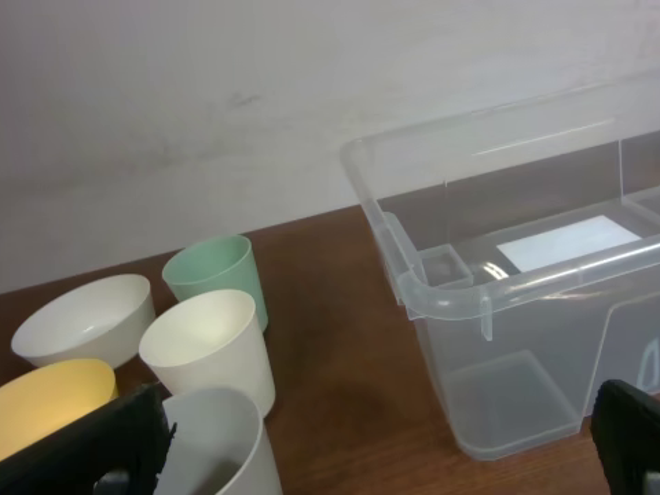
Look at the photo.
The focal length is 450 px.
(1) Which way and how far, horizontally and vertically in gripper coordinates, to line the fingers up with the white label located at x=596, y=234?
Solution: It's 21.1 centimeters right and 11.2 centimeters down in the gripper's frame.
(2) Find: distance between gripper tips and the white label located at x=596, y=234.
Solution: It's 41.4 centimeters.
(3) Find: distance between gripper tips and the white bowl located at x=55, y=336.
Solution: It's 44.9 centimeters.
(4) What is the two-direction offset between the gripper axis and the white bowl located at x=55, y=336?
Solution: To line the gripper up with the white bowl located at x=55, y=336 in its own frame, it should move 31.1 centimeters left and 18.5 centimeters down.
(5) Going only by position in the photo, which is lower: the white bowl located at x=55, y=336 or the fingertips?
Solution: The fingertips are lower in the photo.
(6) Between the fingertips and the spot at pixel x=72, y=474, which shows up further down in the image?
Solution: The spot at pixel x=72, y=474 is further down in the image.
